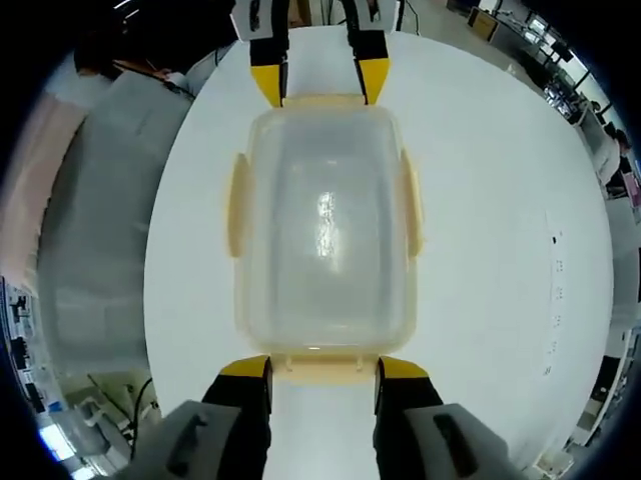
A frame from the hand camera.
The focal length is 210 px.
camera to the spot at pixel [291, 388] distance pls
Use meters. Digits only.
0.177
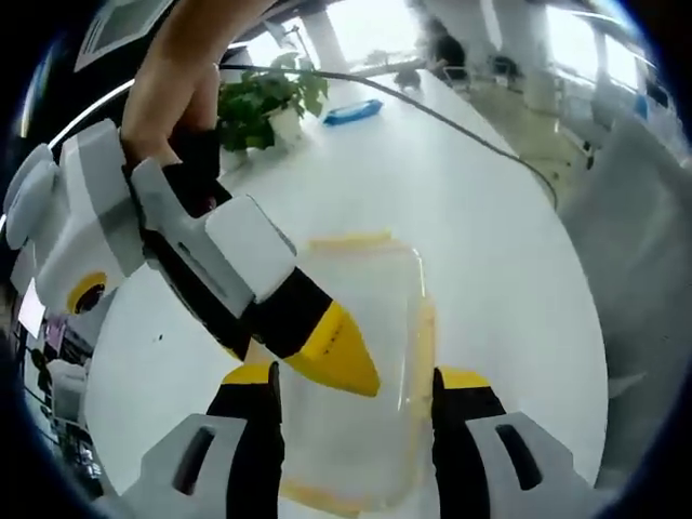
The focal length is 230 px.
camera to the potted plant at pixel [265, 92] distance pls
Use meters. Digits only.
0.422
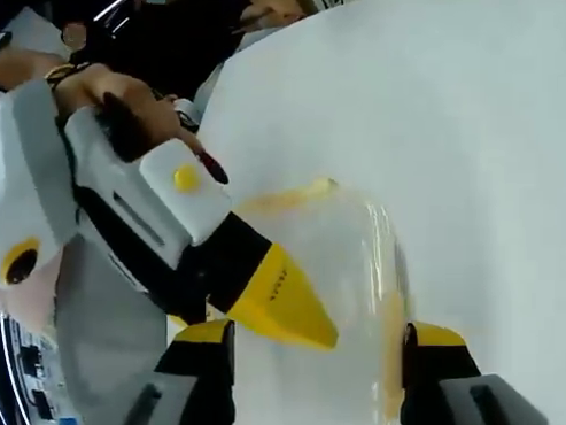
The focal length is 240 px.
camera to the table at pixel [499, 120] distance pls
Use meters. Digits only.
0.133
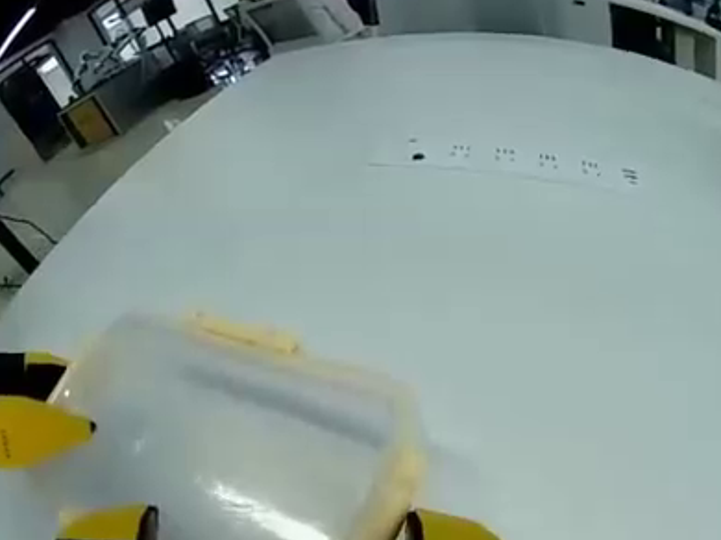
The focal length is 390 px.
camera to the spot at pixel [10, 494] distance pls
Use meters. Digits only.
0.176
